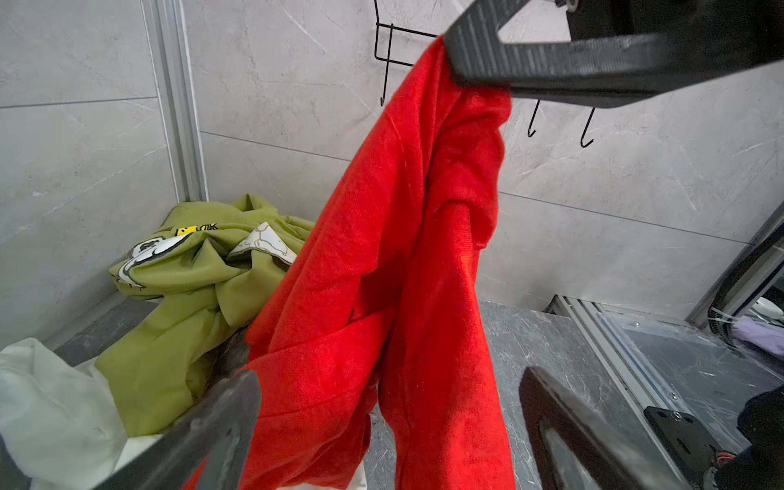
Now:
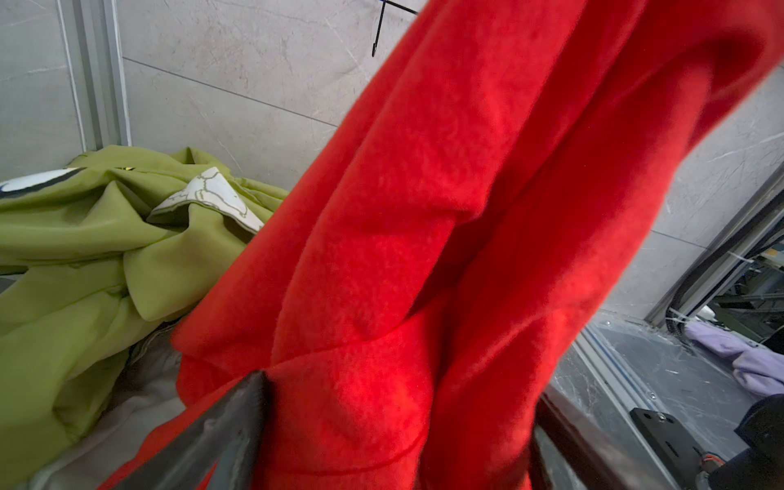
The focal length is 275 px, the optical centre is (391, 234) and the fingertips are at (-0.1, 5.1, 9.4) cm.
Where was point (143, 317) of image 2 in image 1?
[229, 324]
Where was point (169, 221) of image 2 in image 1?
[239, 259]
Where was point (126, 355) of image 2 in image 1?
[218, 350]
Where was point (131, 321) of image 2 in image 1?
[222, 327]
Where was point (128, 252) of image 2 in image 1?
[218, 284]
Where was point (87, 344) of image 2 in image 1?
[199, 341]
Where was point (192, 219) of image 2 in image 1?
[253, 260]
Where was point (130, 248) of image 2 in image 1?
[219, 281]
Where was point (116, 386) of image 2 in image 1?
[213, 371]
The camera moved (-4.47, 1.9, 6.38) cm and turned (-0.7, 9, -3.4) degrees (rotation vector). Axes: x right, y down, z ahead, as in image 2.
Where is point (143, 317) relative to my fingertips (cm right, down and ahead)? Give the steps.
Match in image 1: (229, 324)
Lens distortion: small
Without the rotation = (229, 324) rotated by (0.7, -9, 3.4) degrees = (159, 318)
Disparity in x = 159 − 143 = 16 px
Pixels from centre = 159 − 391 = -232 px
Depth = (focal length × move right − pixels from centre × move ahead) / disparity = (275 × (-4.47) − (-232) × 6.38) / 16 = (-1229.25 − (-1480.16)) / 16 = 250.91 / 16 = 15.7 cm
Right of the camera ≈ -14.2 cm
Down from the camera ≈ 4.5 cm
Offset = (right, down, depth) − fingertips = (-14.2, 4.5, 15.7) − (-0.1, 5.1, 9.4) = (-14.1, -0.6, 6.3) cm
Would closing now pinch that exact spot? no
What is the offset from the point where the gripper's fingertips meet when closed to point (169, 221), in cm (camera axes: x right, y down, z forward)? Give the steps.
Match in image 1: (239, 259)
Lens distortion: small, but non-square pixels can throw off triangulation
Depth by eye ≈ 16.8 cm
Right of the camera ≈ -13.7 cm
Down from the camera ≈ -0.7 cm
Offset = (right, down, depth) − fingertips = (-13.7, -0.7, 16.8) − (-0.1, 5.1, 9.4) = (-13.6, -5.8, 7.4) cm
Would closing now pinch that exact spot? no
